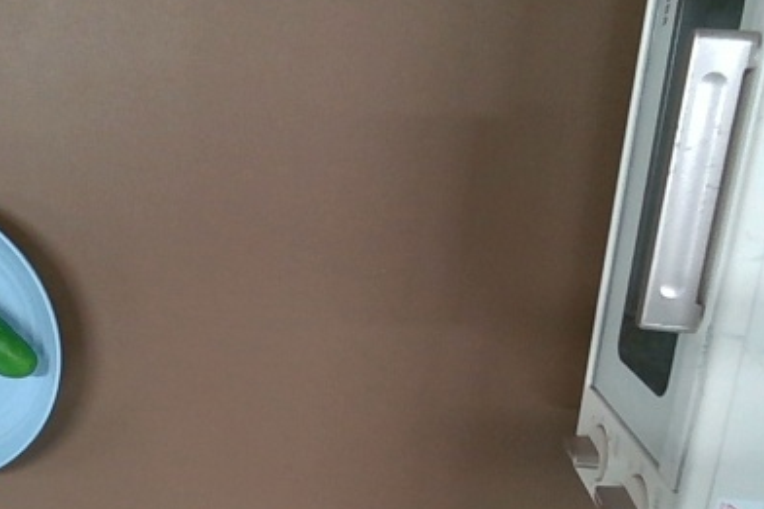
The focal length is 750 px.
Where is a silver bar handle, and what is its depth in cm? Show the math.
Position in the image: (720, 57)
Edges: (665, 331), (728, 31)
Size in pixels = √((728 − 665)² + (331 − 31)²) = 307 px
True size ≈ 13.2 cm
Depth = focal length × true size ÷ size in pixels = 750 × 13.2 ÷ 307 = 32.2 cm
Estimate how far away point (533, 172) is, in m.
0.519
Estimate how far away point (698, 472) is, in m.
0.356
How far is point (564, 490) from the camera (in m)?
0.586
